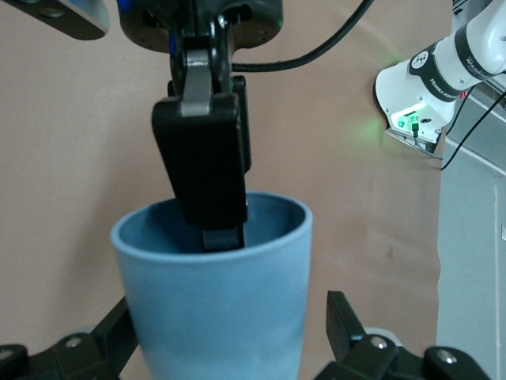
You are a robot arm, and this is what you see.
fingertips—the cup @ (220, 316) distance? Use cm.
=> About 5.8 cm
